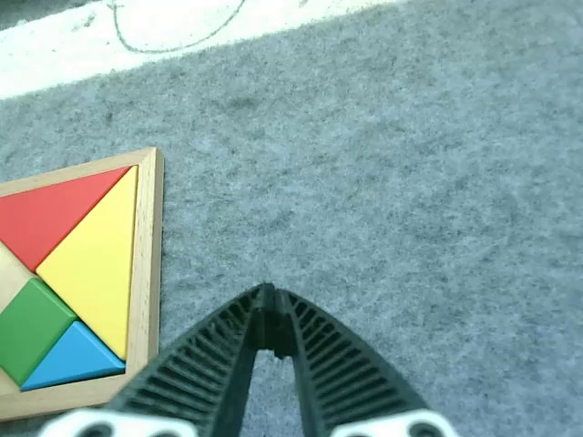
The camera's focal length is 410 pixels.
The estimated depth of the light blue triangle near (68,357) from the camera is 17.1 centimetres.
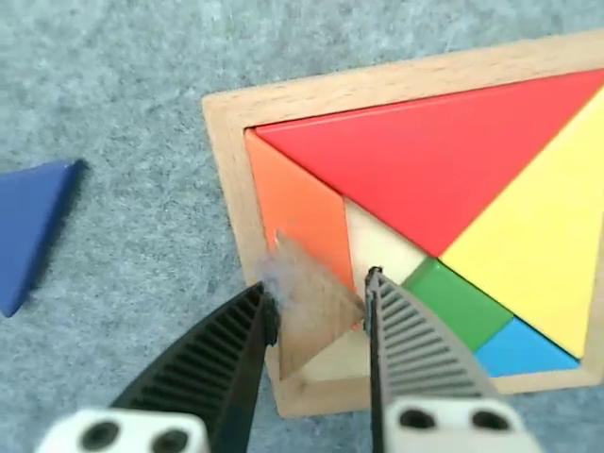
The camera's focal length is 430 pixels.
The estimated depth of the carpet near (124,85) from the camera is 12.5 centimetres.
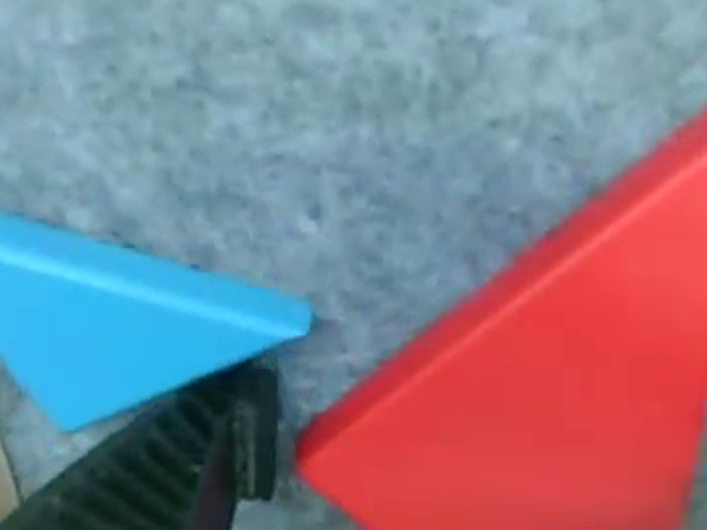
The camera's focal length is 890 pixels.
The estimated depth of the red triangle near (568,378) from the camera is 10.5 centimetres.
